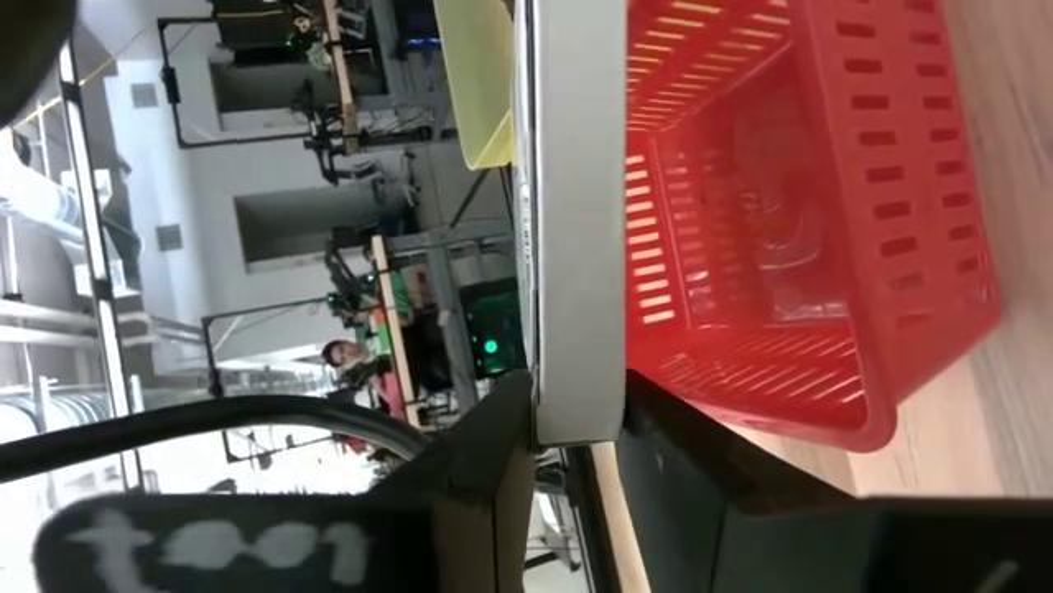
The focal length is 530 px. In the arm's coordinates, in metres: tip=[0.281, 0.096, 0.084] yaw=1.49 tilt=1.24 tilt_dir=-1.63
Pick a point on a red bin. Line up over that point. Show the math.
Red bin: at (790, 214)
Where the gripper would land: (930, 327)
Gap right in the image ≈ -0.050 m
Gap up in the image ≈ 0.020 m
Image right, in the arm's axes = (cos(yaw), sin(yaw)) = (cos(1.49), sin(1.49)) = (0.081, 0.997)
Image up, in the arm's axes = (-sin(yaw), cos(yaw)) = (-0.997, 0.081)
Move = gap right × image right + gap up × image up = -0.050 × (0.081, 0.997) + 0.020 × (-0.997, 0.081) = (-0.024, -0.048) m
Goal = tip + move = (0.281, 0.096) + (-0.024, -0.048) = (0.257, 0.048) m
Length of the move = √((-0.024)² + (-0.048)²) = 0.054 m
Already lined up (within 0.02 m)? 0.054 ≥ 0.02, so no
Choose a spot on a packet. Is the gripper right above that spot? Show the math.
Packet: at (566, 214)
Where the gripper would land: (930, 327)
Gap right in the image ≈ 0.013 m (measured in the arm's xy plane; from this camera angle, the point appears left of the landing spot)
Gap up in the image ≈ 0.040 m
Image right, in the arm's axes = (cos(yaw), sin(yaw)) = (cos(1.49), sin(1.49)) = (0.081, 0.997)
Image up, in the arm's axes = (-sin(yaw), cos(yaw)) = (-0.997, 0.081)
Move = gap right × image right + gap up × image up = 0.013 × (0.081, 0.997) + 0.040 × (-0.997, 0.081) = (-0.039, 0.016) m
Goal = tip + move = (0.281, 0.096) + (-0.039, 0.016) = (0.242, 0.112) m
Length of the move = √((-0.039)² + 0.016²) = 0.042 m
Lined up (within 0.02 m)? 0.042 ≥ 0.02, so no
